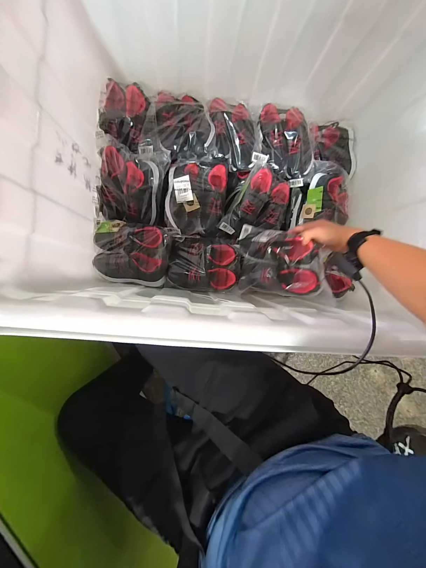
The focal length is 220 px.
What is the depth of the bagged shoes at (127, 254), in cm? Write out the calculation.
Edges: (92, 260), (168, 259)
True size ≈ 22.8 cm
Size in the image = √((168 − 92)² + (260 − 259)²) = 76 px
Distance from the camera = focal length × true size ÷ size in the image = 220 × 22.8 ÷ 76 = 66.0 cm
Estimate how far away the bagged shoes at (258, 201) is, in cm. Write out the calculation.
Edges: (270, 164), (227, 238)
True size ≈ 26.8 cm
Size in the image = √((270 − 227)² + (238 − 164)²) = 86 px
Distance from the camera = focal length × true size ÷ size in the image = 220 × 26.8 ÷ 86 = 68.6 cm
